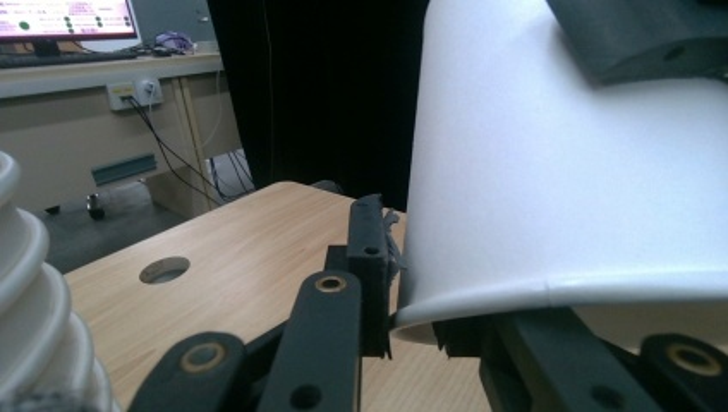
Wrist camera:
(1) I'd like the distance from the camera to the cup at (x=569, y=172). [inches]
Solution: 3 in
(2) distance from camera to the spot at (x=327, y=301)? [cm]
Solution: 7 cm
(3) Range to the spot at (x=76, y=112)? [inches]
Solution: 48 in
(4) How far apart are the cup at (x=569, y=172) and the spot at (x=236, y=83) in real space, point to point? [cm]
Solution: 146 cm
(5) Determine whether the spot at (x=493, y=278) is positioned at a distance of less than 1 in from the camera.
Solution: nope
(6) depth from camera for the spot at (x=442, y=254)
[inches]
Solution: 3 in
